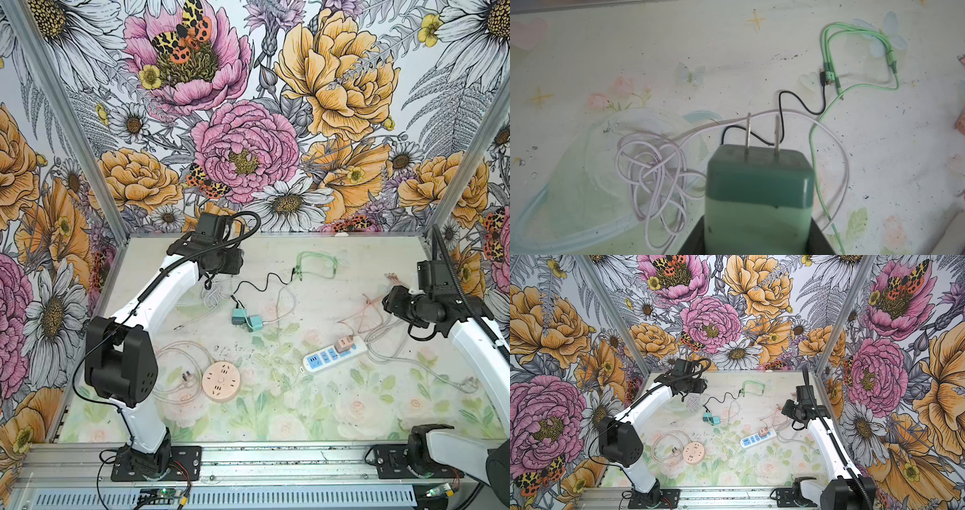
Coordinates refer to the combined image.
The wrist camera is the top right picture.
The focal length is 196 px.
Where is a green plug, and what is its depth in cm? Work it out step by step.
Location: (757, 188)
Edges: (704, 211), (811, 219)
Apparent size = √((811 − 704)² + (219 − 211)²) = 107 px
Actual size ≈ 4.0 cm
Distance from the camera = focal length × actual size / apparent size = 196 × 4.0 / 107 = 7.3 cm
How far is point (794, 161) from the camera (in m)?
0.077
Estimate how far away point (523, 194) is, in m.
0.235
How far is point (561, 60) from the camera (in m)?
0.274
